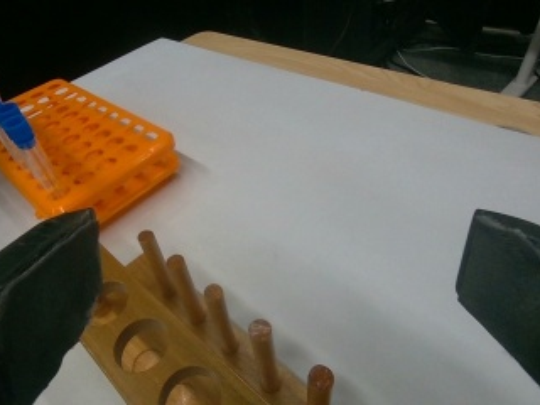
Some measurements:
<question>what is distance of the spot at [454, 95] to the camera
Answer in mm. No need to be exact. Leave out the unit.</question>
<answer>446</answer>
<question>what is distance of the spot at [476, 167] to the camera
Answer in mm. No need to be exact. Leave out the unit.</question>
<answer>325</answer>
<question>what is distance of the spot at [24, 120] to the camera
Answer in mm. No need to be exact. Leave out the unit.</question>
<answer>228</answer>
<question>what is distance of the spot at [127, 255] to the camera
Answer in mm. No need to be exact. Leave out the unit.</question>
<answer>289</answer>
<question>what is distance of the spot at [291, 63] to the camera
Answer in mm. No need to be exact. Leave out the unit.</question>
<answer>552</answer>
<question>what is distance of the spot at [277, 21] to the camera
Answer in mm. No need to be exact. Leave out the unit.</question>
<answer>1593</answer>
